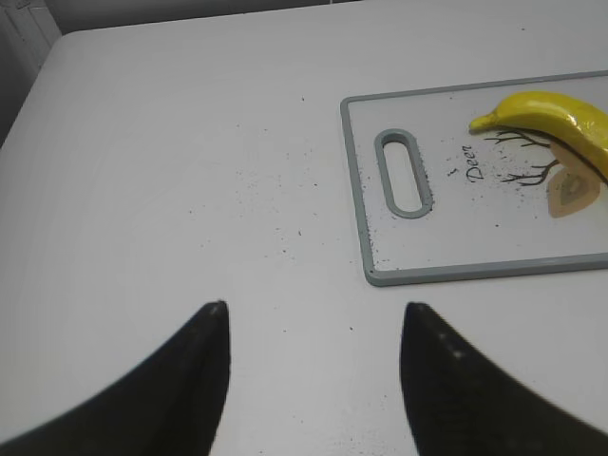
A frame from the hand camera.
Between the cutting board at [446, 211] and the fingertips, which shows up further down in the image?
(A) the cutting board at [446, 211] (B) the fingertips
B
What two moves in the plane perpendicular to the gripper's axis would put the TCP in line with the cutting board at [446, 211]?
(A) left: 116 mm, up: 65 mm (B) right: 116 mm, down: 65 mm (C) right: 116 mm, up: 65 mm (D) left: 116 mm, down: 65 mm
B
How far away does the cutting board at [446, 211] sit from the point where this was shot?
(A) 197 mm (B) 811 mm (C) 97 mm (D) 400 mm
D
